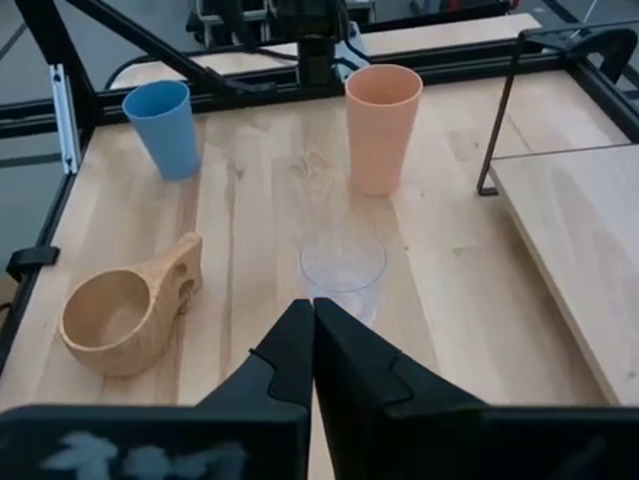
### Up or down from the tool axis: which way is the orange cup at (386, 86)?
Move the gripper up.

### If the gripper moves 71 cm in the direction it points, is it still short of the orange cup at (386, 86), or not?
No.

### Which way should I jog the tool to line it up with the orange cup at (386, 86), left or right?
I'd say right.

